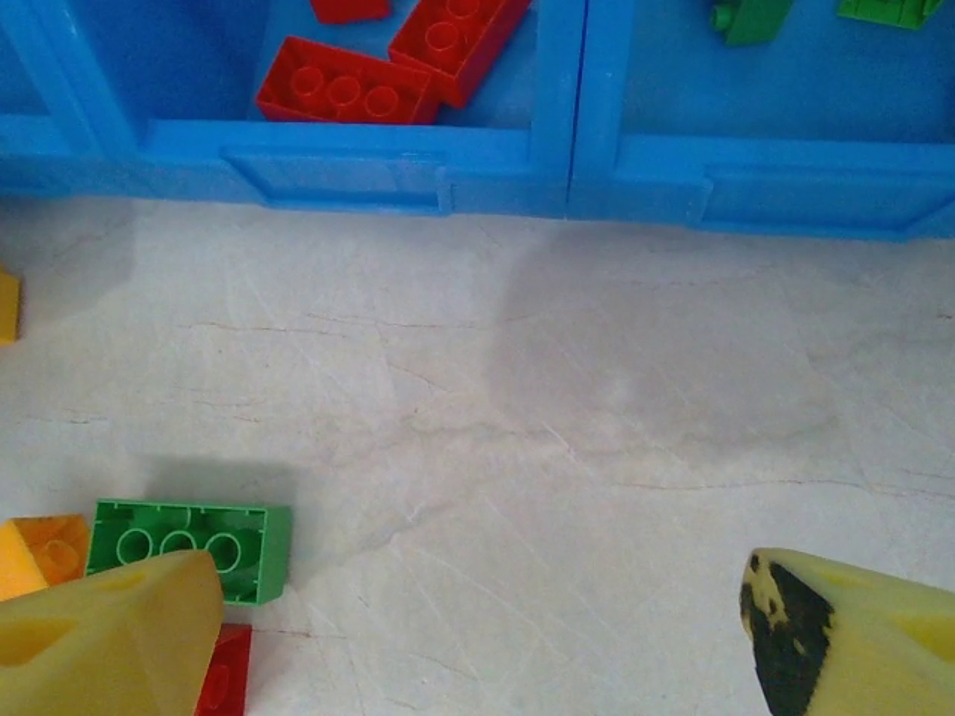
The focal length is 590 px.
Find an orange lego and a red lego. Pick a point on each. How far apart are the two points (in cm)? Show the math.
Orange lego: pixel (45, 551), depth ≈ 19.8 cm
Red lego: pixel (317, 82), depth ≈ 22.9 cm
Offset across the image ≈ 19.4 cm
Depth offset = 22.9 − 19.8 = 3.1 cm
Distance = √(offset across the image² + depth offset²) = √(19.4² + 3.1²) = 19.6 cm
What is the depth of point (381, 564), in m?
0.210
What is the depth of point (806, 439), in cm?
20.4
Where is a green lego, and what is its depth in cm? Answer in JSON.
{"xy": [246, 540], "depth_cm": 19.7}
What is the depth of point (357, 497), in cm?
21.6
